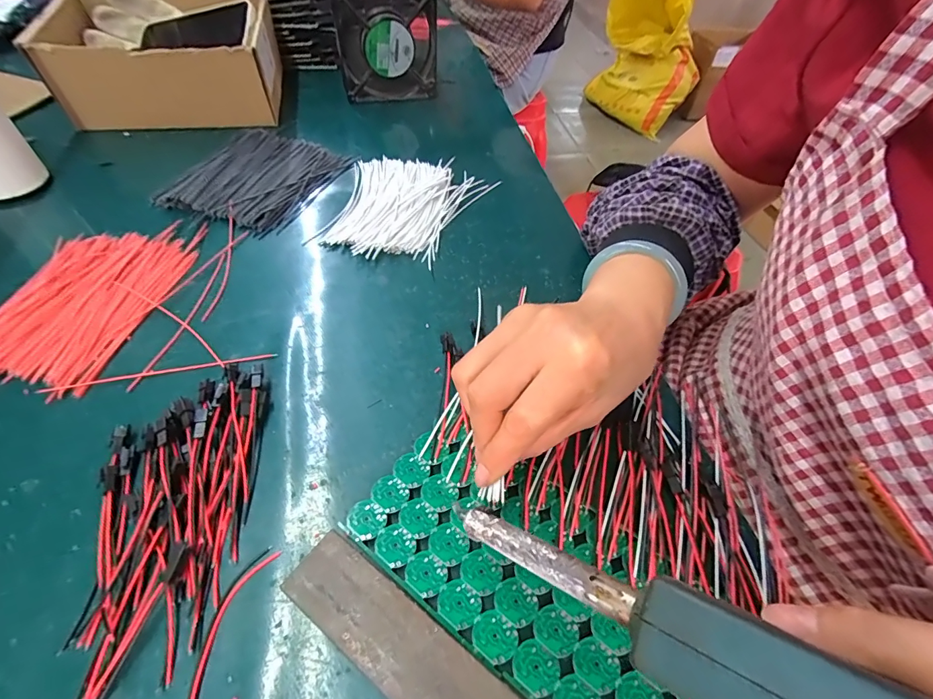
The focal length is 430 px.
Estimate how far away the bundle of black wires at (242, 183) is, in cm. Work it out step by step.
Endpoints: (154, 203), (354, 160)
Real span ≈ 21.2 cm
Span in pixels = √((354 - 154)² + (203 - 160)²) = 205 px
Distance = focal length · real span / span in pixels = 430 · 21.2 / 205 = 44.5 cm
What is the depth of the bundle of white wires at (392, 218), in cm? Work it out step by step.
Endpoints: (307, 241), (499, 182)
Real span ≈ 19.9 cm
Span in pixels = √((499 - 307)² + (241 - 182)²) = 201 px
Distance = focal length · real span / span in pixels = 430 · 19.9 / 201 = 42.6 cm
